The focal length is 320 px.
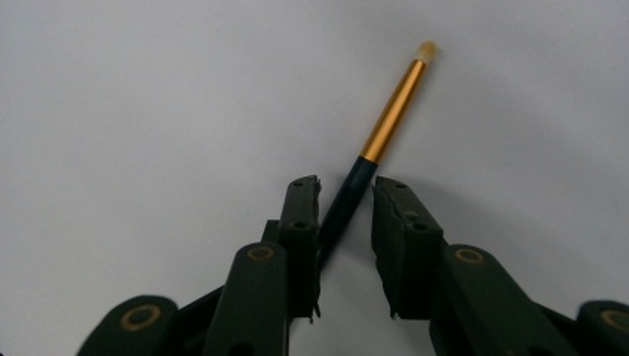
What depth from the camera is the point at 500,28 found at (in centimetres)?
10.4

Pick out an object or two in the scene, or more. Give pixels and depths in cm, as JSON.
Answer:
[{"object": "brush", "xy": [371, 152], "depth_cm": 10.7}]

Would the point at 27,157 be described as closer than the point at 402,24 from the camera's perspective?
No

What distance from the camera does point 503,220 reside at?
0.106 metres

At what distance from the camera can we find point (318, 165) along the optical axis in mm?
115

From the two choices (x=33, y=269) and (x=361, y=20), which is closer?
(x=361, y=20)

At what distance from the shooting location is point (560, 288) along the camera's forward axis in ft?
0.342

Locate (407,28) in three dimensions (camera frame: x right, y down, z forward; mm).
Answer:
(32, -50, 109)

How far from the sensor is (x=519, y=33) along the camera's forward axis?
0.339 feet

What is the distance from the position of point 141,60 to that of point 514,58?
0.438ft

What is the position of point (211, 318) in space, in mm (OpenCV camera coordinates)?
(-21, 28, 64)

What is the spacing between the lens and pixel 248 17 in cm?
11.7

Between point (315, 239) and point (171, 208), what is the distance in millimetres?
76

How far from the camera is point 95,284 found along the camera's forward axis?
13.1cm

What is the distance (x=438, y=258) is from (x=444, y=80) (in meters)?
0.065

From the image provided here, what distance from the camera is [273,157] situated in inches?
4.62

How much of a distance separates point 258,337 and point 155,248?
3.81 inches

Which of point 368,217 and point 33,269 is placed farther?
point 33,269
